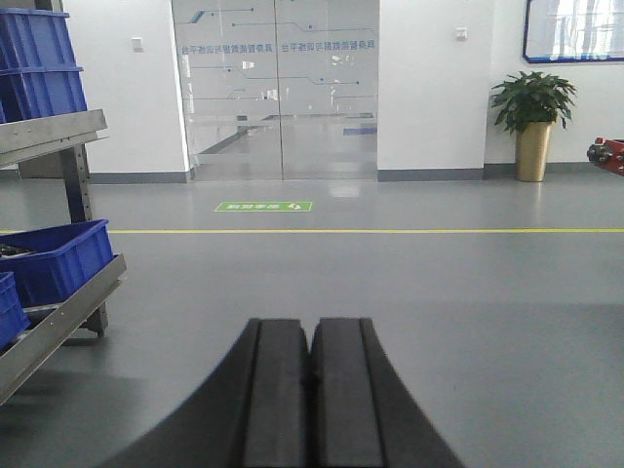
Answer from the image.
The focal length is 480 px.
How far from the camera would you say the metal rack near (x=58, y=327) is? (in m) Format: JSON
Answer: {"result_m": 1.39}
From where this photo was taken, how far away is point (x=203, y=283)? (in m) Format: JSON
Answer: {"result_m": 2.36}
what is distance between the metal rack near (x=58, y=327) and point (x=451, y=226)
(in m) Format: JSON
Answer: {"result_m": 2.35}
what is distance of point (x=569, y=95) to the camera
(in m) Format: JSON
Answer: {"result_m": 4.20}
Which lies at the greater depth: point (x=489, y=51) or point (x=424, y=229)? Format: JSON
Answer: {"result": "point (x=489, y=51)"}
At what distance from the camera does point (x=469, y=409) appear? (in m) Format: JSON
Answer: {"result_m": 1.45}
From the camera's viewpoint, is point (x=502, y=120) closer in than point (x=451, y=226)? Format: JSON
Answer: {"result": false}
